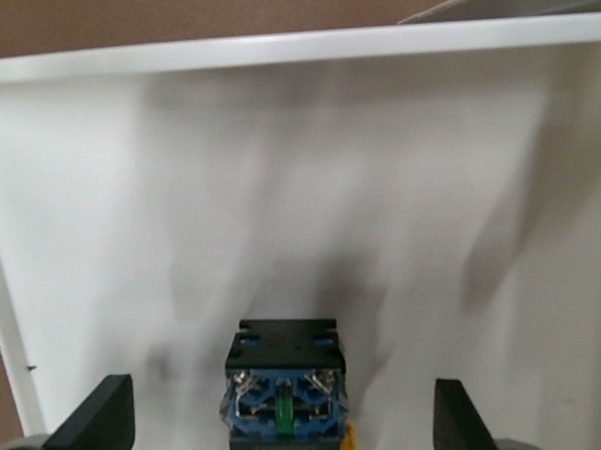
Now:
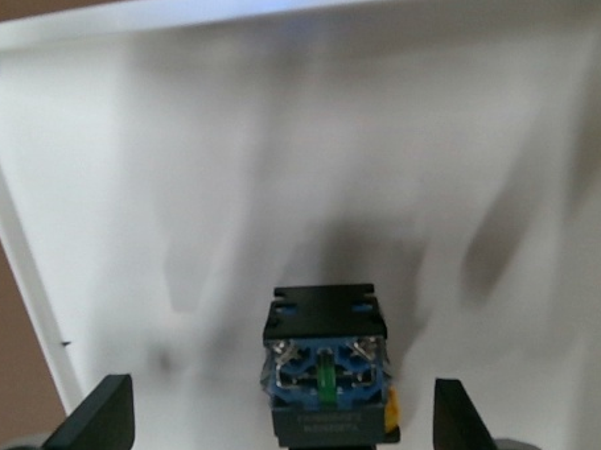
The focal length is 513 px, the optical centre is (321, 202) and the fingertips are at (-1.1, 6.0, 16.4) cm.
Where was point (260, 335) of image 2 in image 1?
[224, 365]
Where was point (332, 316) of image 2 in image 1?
[293, 348]
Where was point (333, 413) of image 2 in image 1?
[289, 445]
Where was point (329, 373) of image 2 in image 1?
[287, 405]
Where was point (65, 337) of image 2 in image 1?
[31, 361]
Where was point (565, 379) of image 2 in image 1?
[523, 419]
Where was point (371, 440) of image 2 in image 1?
out of view
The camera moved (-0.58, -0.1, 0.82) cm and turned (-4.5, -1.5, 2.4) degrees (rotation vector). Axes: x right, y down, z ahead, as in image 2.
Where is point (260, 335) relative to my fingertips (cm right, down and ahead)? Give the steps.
Same point in image 1: (224, 365)
Lens distortion: small
Corrected for the turn = (224, 365) rotated by (4.5, 1.5, -2.4) degrees = (246, 325)
Parallax in x = 246 - 260 = -14 px
Pixels from centre = 246 - 321 = -75 px
Depth = (focal length * move right - pixels from centre * move ahead) / parallax = (513 * (-0.58) - (-75) * 0.82) / (-14) = (-297.54 - (-61.5)) / (-14) = -236.04 / (-14) = 16.9 cm
Right of the camera = (x - centre x) * depth / focal length = (260 - 321) * 16.9 / 513 = -2.0 cm
Down from the camera = (y - centre y) * depth / focal length = (335 - 202) * 16.9 / 513 = 4.4 cm
Offset = (right, down, depth) - fingertips = (-2.0, 4.4, 16.9) - (-1.1, 6.0, 16.4) = (-0.9, -1.6, 0.5) cm
Between the fingers? maybe
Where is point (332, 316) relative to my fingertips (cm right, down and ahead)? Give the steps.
Same point in image 1: (293, 348)
Lens distortion: small
Corrected for the turn = (293, 348) rotated by (4.5, 1.5, -2.4) degrees = (312, 306)
Parallax in x = 312 - 332 = -20 px
Pixels from centre = 312 - 321 = -9 px
Depth = (focal length * move right - pixels from centre * move ahead) / parallax = (513 * (-0.58) - (-9) * 0.82) / (-20) = (-297.54 - (-7.38)) / (-20) = -290.16 / (-20) = 14.5 cm
Right of the camera = (x - centre x) * depth / focal length = (332 - 321) * 14.5 / 513 = 0.3 cm
Down from the camera = (y - centre y) * depth / focal length = (316 - 202) * 14.5 / 513 = 3.2 cm
Offset = (right, down, depth) - fingertips = (0.3, 3.2, 14.5) - (-1.1, 6.0, 16.4) = (1.4, -2.8, -1.9) cm
Between the fingers? no
